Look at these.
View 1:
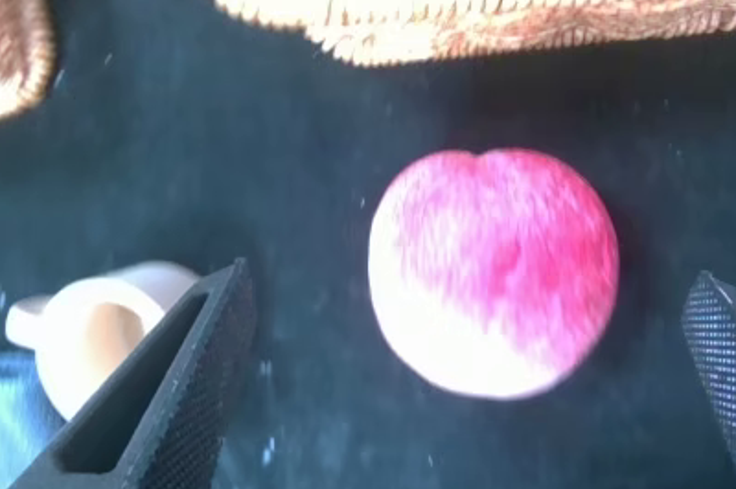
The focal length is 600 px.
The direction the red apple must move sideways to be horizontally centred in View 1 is left.
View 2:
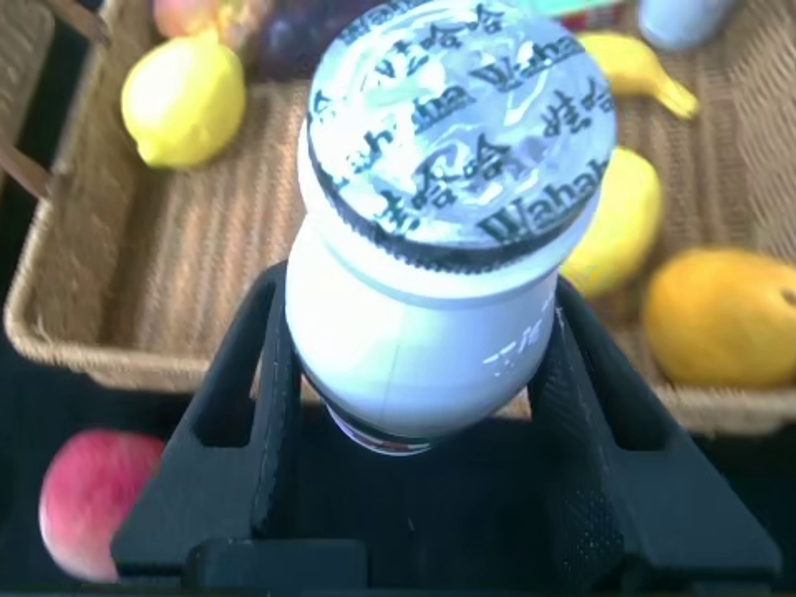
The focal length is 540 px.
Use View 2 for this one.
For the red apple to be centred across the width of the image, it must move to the right.
